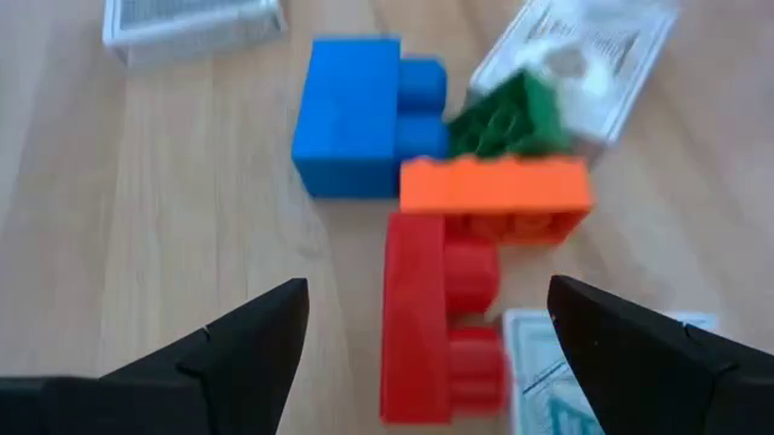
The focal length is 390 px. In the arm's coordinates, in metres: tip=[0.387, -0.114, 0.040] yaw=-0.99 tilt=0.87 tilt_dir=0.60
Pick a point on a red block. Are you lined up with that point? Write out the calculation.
Red block: at (426, 317)
Where the gripper would land if lowered straight down: (425, 298)
Offset right in the picture ≈ 0.001 m
Offset up in the picture ≈ -0.006 m
Picture right, in the arm's axes = (cos(yaw), sin(yaw)) = (cos(-0.99), sin(-0.99)) = (0.549, -0.836)
Picture up, in the arm's axes = (-sin(yaw), cos(yaw)) = (0.836, 0.549)
Move = offset right * picture right + offset up * picture up = 0.001 * (0.549, -0.836) + (-0.006) * (0.836, 0.549) = (-0.004, -0.004) m
Target = tip + move = (0.387, -0.114) + (-0.004, -0.004) = (0.383, -0.118) m
Length of the move = sqrt((-0.004)^2 + (-0.004)^2) = 0.006 m
Lined up (within 0.02 m)? 0.006 < 0.02, so yes
